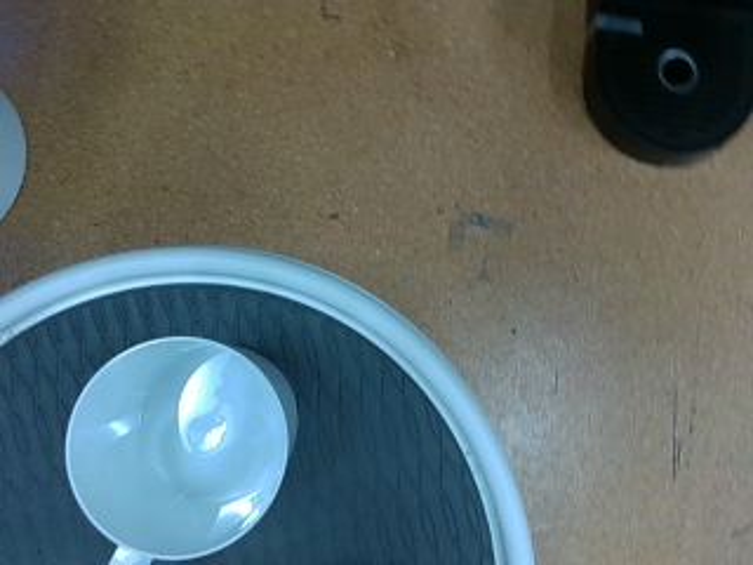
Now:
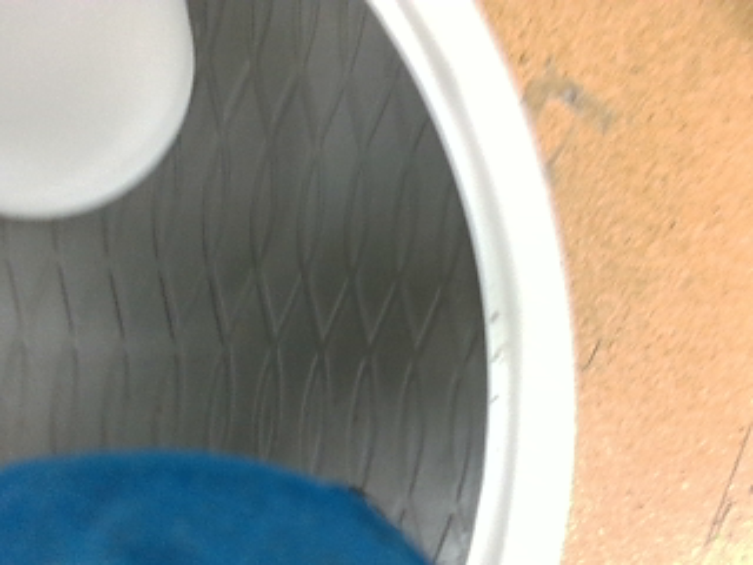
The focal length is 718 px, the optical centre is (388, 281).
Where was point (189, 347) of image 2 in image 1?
[340, 521]
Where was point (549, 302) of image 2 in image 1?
[489, 443]
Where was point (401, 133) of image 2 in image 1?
[394, 386]
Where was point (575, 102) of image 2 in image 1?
[483, 224]
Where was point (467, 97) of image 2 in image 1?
[418, 365]
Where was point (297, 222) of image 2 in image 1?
[364, 446]
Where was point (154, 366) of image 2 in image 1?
[328, 536]
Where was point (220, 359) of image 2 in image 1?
[355, 521]
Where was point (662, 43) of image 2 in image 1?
[525, 161]
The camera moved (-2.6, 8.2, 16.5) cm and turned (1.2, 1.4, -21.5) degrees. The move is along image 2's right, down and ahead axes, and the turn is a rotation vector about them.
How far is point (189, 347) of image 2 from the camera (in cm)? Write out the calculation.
Match in image 1: (340, 521)
Lens distortion: small
Without the rotation = (340, 521) rotated by (-1.2, -1.4, 21.5) degrees = (234, 500)
Disparity in y = 500 - 347 = 153 px
Pixels from centre = 500 - 281 = 219 px
Depth = (focal length × move down - pixels from centre × move ahead) / disparity = (718 × 8.2 - 219 × 16.5) / 153 = (5887.6 - 3613.5) / 153 = 2274.1 / 153 = 14.9 cm
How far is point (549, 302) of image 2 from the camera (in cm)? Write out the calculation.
Match in image 1: (489, 443)
Lens distortion: small
Without the rotation = (489, 443) rotated by (-1.2, -1.4, 21.5) degrees = (403, 481)
Disparity in y = 481 - 302 = 179 px
Pixels from centre = 481 - 281 = 200 px
Depth = (focal length × move down - pixels from centre × move ahead) / disparity = (718 × 8.2 - 200 × 16.5) / 179 = (5887.6 - 3300) / 179 = 2587.6 / 179 = 14.5 cm
